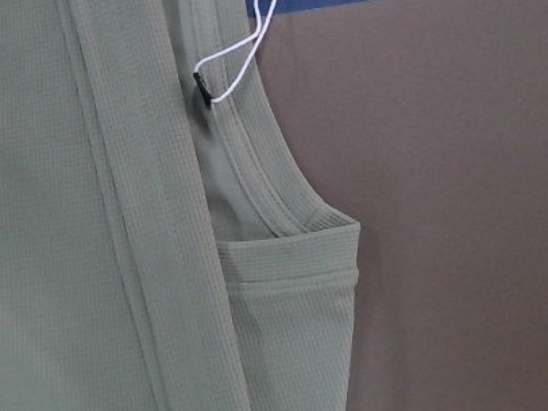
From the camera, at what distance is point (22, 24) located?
28.0 centimetres

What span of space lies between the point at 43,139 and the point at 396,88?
162mm

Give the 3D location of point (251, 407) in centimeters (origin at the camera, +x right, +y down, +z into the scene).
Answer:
(-1.0, 8.6, 27.0)

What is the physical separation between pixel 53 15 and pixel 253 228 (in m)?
0.135

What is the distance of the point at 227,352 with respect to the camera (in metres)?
0.270

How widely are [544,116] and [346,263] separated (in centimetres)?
11.0

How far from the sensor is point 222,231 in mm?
277

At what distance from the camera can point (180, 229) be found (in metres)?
0.273

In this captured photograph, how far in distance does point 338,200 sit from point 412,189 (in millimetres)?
33

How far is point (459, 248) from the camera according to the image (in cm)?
28.0

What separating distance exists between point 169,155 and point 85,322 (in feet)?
0.273

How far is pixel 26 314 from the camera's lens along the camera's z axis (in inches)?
10.85

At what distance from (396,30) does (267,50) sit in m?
0.059

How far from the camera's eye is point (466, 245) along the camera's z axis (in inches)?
11.05

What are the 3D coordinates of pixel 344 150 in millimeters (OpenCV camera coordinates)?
(32, -25, 282)

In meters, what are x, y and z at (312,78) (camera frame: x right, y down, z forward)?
(0.017, -0.058, 0.284)

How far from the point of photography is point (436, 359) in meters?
0.278

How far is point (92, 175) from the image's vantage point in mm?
278
